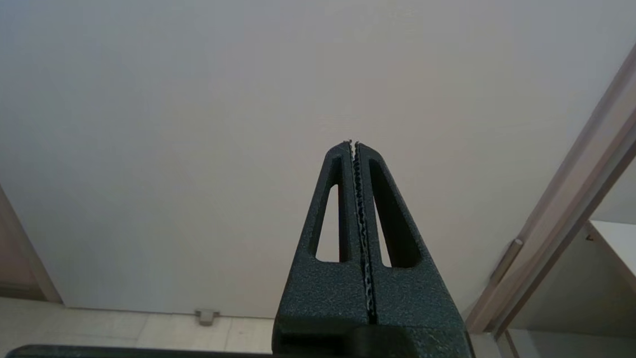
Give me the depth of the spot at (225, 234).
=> I'd estimate 66.0 cm.
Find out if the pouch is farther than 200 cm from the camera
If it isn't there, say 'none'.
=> none
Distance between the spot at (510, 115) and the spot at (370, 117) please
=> I'd say 19.6 cm.
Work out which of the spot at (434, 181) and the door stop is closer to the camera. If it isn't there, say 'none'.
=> The spot at (434, 181) sits closer.
